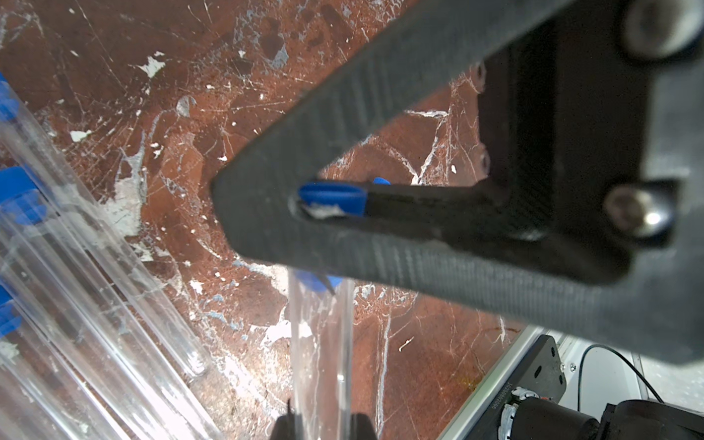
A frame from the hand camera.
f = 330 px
Query: Find the depth of the surface at (31, 277). Round it. Say it as you would aloud.
Result: five inches
Query: How far is it from the surface at (19, 191) over to the surface at (286, 353)? Round it. Say it as you would aloud.
Result: six inches
Query: How far is the surface at (286, 353) from me, looking through this camera? Round it. Say it as you would aloud.
Result: eight inches
Query: Estimate the distance from the camera to the surface at (19, 106). Round it. Say it as you would aloud.
Result: five inches
Query: Tell me the distance from the viewpoint to the surface at (74, 365). Round it. Say it as you would aloud.
Result: five inches
Query: I need to know: is the surface at (19, 191) nearer the camera than the surface at (157, 301) is? Write 1 for yes and 0 for no.
Result: 1
Query: Give the depth of the surface at (162, 381) relative to the camera. Round it. Say it as you would aloud.
Result: six inches
